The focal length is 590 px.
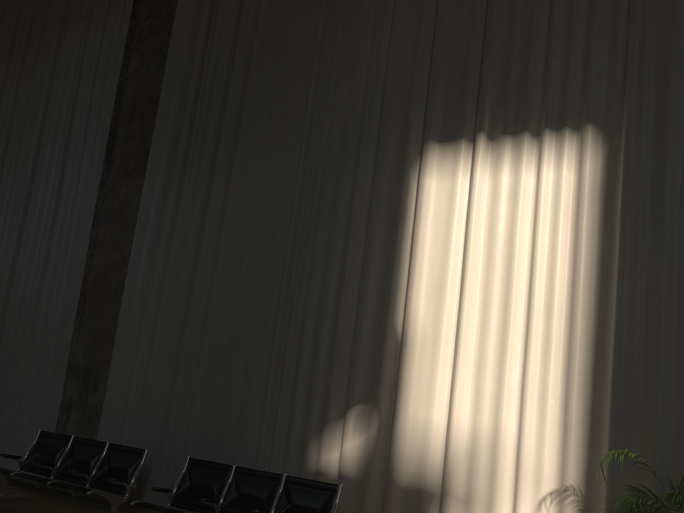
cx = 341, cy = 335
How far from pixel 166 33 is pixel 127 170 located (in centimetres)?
218

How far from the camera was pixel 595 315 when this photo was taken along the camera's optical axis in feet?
17.3

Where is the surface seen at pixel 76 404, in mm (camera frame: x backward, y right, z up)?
(-8303, -3755, -970)

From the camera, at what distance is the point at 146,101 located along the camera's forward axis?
877 cm

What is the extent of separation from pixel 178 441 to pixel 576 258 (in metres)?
4.93

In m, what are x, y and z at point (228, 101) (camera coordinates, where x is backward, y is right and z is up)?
(-7.86, -1.52, 3.13)

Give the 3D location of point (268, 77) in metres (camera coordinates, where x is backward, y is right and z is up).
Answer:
(-7.54, -0.94, 3.32)

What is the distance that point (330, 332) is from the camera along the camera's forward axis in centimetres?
648

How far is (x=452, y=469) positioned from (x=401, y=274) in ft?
6.84

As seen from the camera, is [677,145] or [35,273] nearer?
[677,145]

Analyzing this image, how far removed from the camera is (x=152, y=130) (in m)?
8.60

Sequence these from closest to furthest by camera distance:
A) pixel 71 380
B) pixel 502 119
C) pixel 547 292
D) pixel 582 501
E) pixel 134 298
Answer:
pixel 582 501, pixel 547 292, pixel 502 119, pixel 134 298, pixel 71 380

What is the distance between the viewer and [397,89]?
21.7 ft

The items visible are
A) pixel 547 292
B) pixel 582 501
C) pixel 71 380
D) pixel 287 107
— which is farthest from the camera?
pixel 71 380

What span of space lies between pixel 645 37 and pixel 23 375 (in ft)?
29.0

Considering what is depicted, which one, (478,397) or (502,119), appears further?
(502,119)

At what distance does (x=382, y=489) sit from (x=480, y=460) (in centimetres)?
107

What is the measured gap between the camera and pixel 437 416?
5751mm

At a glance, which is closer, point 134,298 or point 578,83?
point 578,83

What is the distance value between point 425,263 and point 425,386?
50.3 inches

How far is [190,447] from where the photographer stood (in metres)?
7.09

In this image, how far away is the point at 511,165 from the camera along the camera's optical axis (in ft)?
19.3

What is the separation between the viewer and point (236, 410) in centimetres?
687
